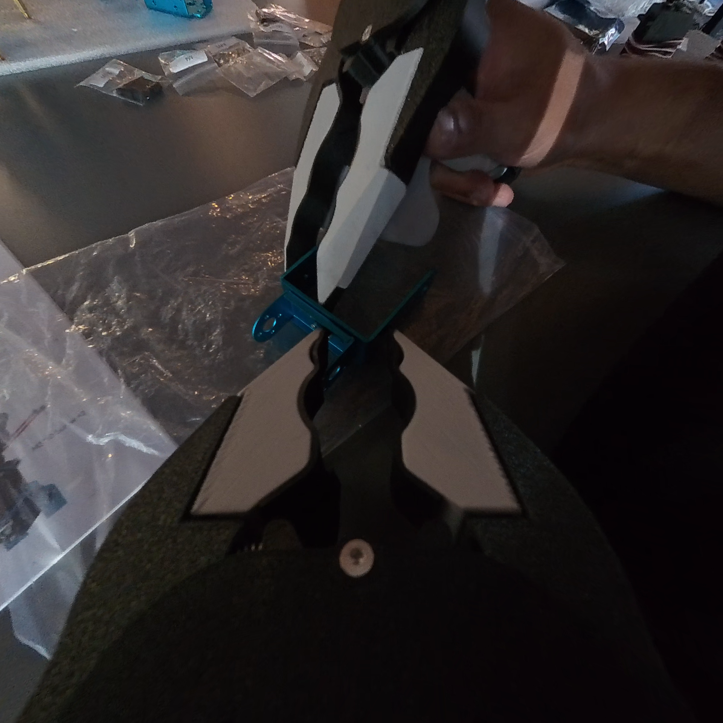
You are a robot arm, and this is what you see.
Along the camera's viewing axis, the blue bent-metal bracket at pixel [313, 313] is 14.5cm out.
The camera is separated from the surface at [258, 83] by 25.6cm.
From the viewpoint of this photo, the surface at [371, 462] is 14.1cm away.
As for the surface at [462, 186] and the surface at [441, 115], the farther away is the surface at [462, 186].
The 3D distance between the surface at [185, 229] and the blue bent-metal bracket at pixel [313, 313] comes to 11.3cm.
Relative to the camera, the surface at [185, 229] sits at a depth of 18.8cm.
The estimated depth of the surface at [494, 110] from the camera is 14.6cm.
